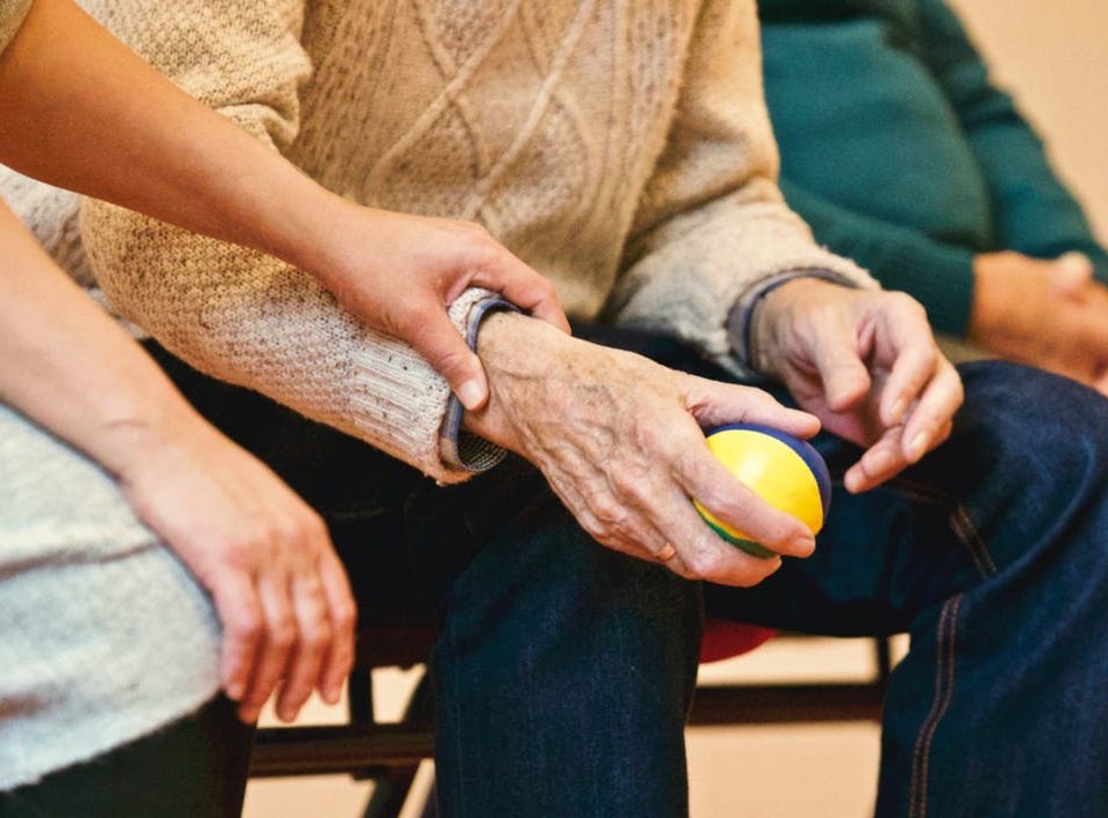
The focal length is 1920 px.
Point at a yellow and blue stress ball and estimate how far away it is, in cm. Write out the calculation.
Location: (771, 477)
Edges: (711, 430), (824, 519)
Apparent span = sqrt((824 - 711)**2 + (519 - 430)**2) = 144 px
Real span ~ 6.5 cm
Depth = focal length * real span / apparent span = 1920 * 6.5 / 144 = 86.7 cm
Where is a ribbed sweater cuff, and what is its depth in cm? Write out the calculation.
Location: (418, 400)
Edges: (420, 470), (450, 306)
Apparent span = sqrt((450 - 420)**2 + (470 - 306)**2) = 167 px
Real span ~ 8.0 cm
Depth = focal length * real span / apparent span = 1920 * 8.0 / 167 = 92.0 cm
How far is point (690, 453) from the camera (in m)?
0.840
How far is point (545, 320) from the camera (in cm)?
93.6
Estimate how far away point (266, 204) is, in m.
0.897
